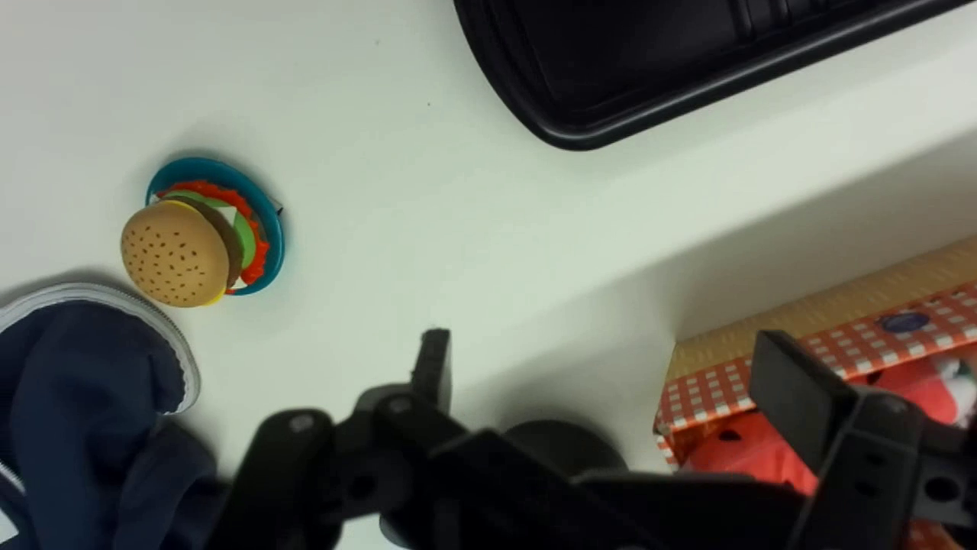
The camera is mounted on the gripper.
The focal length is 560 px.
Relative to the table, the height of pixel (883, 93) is 0 millimetres.
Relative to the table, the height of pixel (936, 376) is 106 millimetres.
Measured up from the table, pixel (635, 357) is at 0 millimetres.
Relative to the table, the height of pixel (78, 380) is 42 millimetres.
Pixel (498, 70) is 31 millimetres above the table.
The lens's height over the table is 328 millimetres.
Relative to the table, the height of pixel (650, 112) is 24 millimetres.
